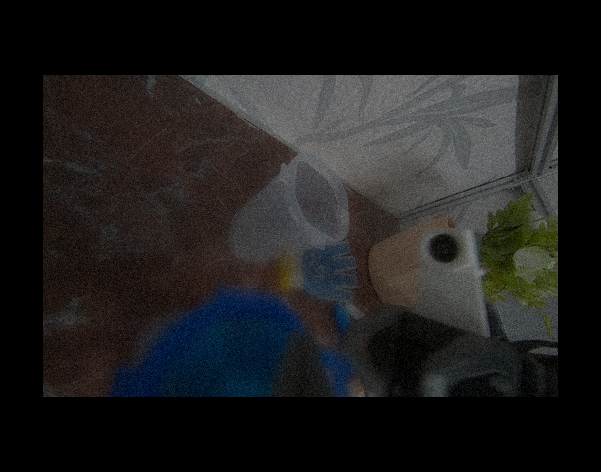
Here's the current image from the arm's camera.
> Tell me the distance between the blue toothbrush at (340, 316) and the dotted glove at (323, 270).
around 85 mm
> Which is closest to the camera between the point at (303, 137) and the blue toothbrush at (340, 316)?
the blue toothbrush at (340, 316)
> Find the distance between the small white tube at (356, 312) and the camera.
around 367 mm
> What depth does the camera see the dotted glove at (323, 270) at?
around 341 mm
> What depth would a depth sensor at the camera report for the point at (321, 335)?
around 310 mm
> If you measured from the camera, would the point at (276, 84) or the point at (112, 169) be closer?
the point at (112, 169)
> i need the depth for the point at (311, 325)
around 302 mm
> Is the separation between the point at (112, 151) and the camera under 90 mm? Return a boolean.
false
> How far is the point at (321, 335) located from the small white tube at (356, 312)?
around 97 mm
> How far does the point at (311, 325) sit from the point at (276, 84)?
around 380 mm
